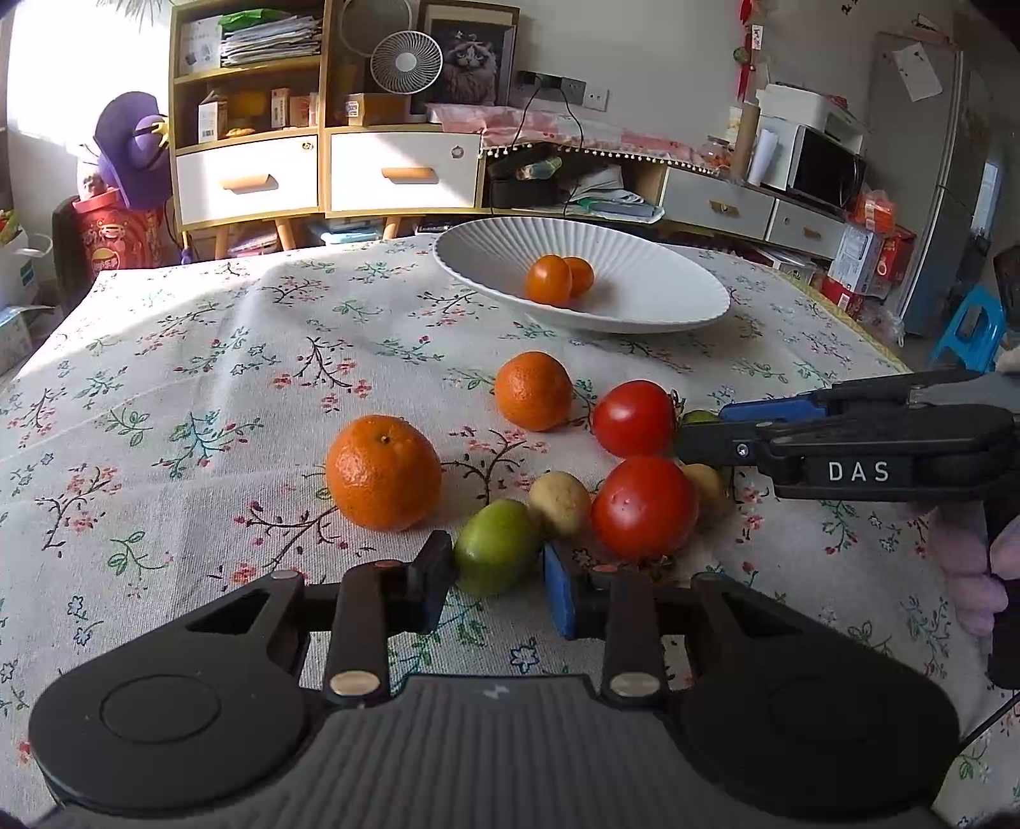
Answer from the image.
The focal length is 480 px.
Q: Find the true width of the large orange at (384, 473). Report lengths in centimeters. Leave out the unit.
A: 3.8
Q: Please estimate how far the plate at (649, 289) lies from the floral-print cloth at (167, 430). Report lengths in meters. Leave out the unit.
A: 0.329
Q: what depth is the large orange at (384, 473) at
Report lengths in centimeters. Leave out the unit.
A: 14.9
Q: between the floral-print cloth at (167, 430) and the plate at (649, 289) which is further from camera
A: plate
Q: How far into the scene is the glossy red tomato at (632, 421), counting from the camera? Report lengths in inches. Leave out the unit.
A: 7.6
